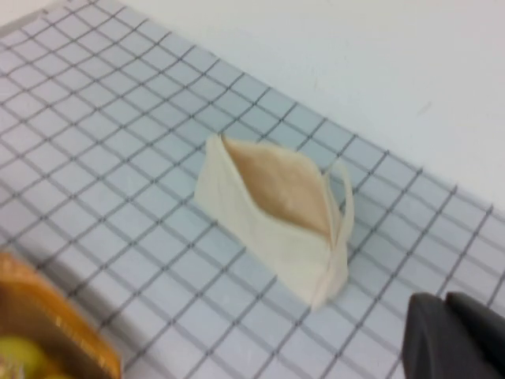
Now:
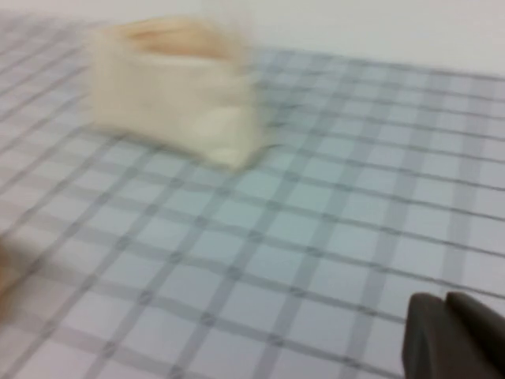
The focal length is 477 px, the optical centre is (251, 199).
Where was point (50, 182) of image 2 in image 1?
[154, 260]
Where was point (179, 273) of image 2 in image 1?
out of view
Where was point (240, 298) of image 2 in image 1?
out of view
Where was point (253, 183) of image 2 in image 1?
[324, 322]
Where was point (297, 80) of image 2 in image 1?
[395, 196]
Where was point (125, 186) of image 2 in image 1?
[214, 287]
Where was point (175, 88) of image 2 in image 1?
[282, 235]
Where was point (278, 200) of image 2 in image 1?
[341, 351]
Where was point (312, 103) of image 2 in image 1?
[401, 232]
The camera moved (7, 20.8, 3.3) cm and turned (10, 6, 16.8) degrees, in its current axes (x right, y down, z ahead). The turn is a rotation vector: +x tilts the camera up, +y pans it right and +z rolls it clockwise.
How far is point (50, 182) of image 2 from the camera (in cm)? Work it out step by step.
In image 1: (154, 260)
Lens distortion: small
Corrected for the turn = (154, 260) rotated by (-10, -6, -16.8) degrees = (132, 385)
Shift in y = 385 - 182 = 203 px
Pixels from centre = 385 - 199 = 186 px
Depth = (focal length × move down - pixels from centre × move ahead) / shift = (477 × 20.8 - 186 × 3.3) / 203 = (9921.6 - 613.8) / 203 = 9307.8 / 203 = 45.9 cm
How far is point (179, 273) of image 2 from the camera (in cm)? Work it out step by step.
In image 1: out of view, so can't triangulate
Estimated depth ≈ 36.4 cm
